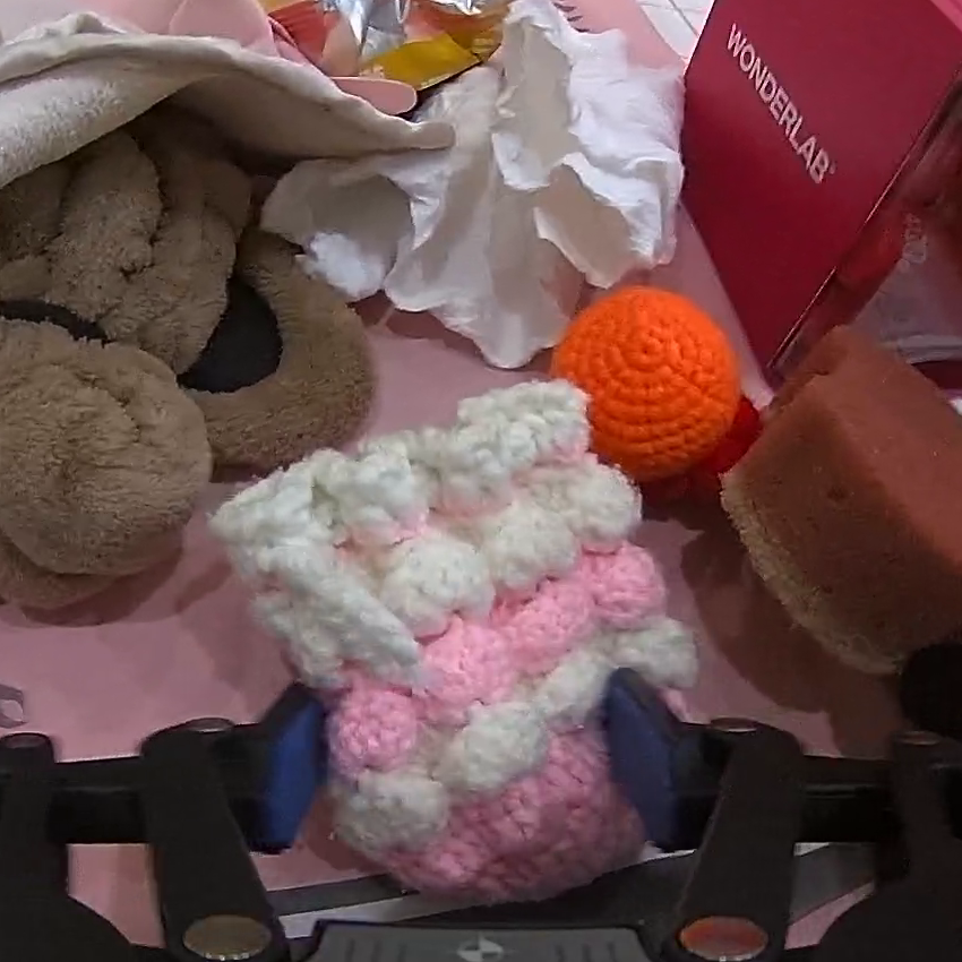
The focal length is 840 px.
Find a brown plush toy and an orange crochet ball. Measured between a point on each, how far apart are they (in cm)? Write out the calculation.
Brown plush toy: at (120, 340), depth ≈ 15.6 cm
Orange crochet ball: at (654, 366), depth ≈ 17.1 cm
Gap across the image ≈ 10.8 cm
Depth gap = 17.1 − 15.6 = 1.5 cm
Total distance = √(gap across the image² + depth gap²) = √(10.8² + 1.5²) = 10.9 cm
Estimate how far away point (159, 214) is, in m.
0.163
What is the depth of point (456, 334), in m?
0.218
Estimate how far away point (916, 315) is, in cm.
20.9
